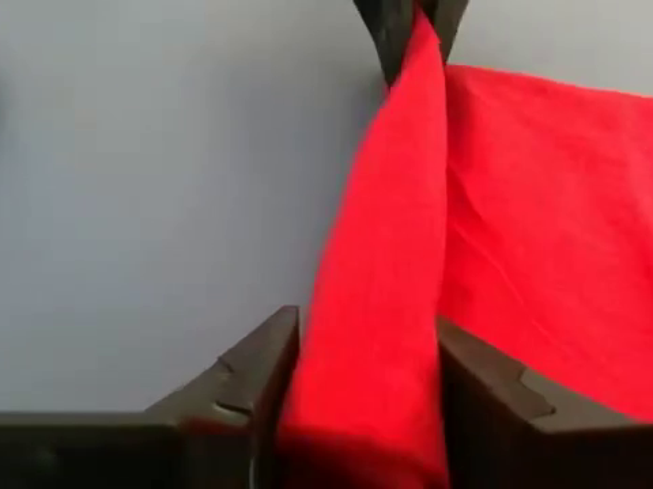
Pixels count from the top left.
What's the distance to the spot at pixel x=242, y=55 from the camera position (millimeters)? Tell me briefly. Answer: 244 mm.
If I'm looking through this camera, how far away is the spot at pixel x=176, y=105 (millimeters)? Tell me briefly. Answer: It's about 203 mm away.
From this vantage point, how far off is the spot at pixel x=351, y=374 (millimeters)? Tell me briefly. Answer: I'd estimate 79 mm.
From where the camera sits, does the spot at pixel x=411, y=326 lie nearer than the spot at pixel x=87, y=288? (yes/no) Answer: Yes.
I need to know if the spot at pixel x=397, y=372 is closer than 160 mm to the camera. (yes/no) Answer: Yes.
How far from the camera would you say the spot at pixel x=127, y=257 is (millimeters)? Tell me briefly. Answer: 140 mm, roughly.
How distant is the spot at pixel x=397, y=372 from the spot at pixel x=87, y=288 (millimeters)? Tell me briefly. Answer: Around 99 mm, point to point.
